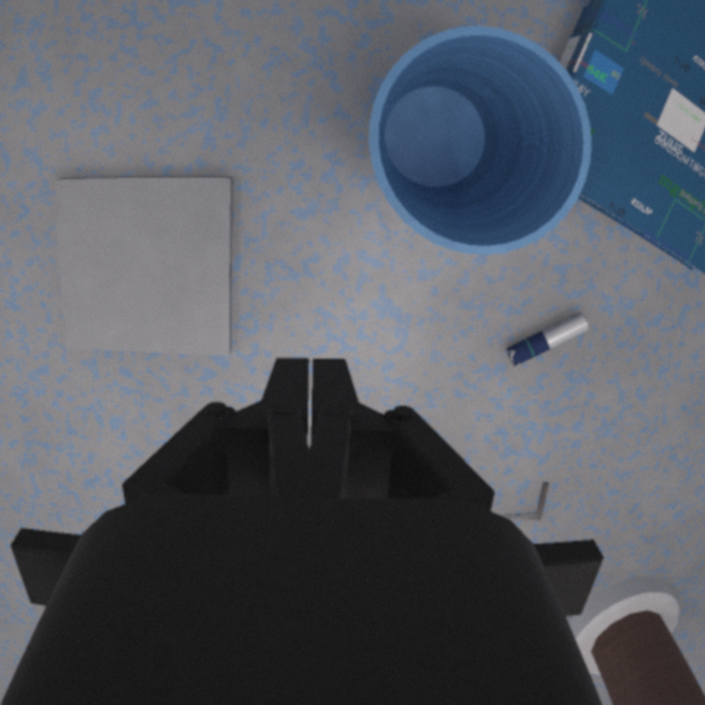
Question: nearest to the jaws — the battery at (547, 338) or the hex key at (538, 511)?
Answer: The battery

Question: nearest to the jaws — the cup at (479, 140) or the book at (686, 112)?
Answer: The cup

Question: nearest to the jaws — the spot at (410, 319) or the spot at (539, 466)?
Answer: The spot at (410, 319)

